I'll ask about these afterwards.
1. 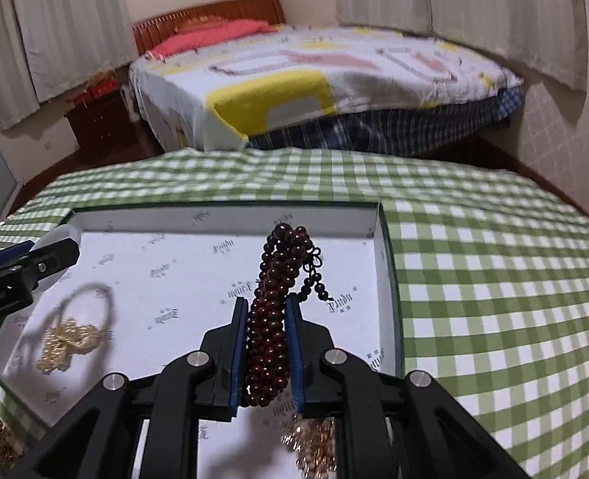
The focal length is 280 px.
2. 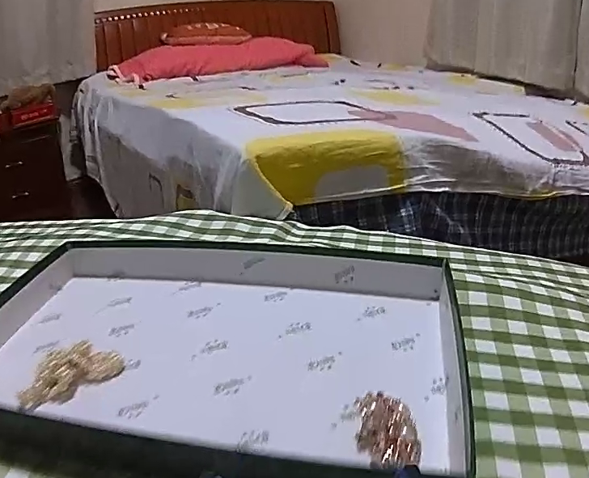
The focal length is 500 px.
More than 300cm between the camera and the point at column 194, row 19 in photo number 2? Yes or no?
no

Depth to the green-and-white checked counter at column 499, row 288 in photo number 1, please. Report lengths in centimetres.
17.9cm

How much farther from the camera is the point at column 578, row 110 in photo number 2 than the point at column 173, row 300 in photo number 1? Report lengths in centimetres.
113.2cm

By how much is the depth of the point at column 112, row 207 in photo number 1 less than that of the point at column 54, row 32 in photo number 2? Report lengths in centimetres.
183.5cm

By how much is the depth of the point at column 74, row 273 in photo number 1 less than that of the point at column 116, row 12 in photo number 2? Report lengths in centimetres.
202.1cm

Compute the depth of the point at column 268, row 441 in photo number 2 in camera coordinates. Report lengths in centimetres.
24.2cm

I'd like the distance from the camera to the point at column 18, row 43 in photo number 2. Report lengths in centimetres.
202.0cm

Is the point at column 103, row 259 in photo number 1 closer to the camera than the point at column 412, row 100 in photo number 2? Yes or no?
yes

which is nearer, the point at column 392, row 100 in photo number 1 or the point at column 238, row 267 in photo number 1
the point at column 238, row 267 in photo number 1

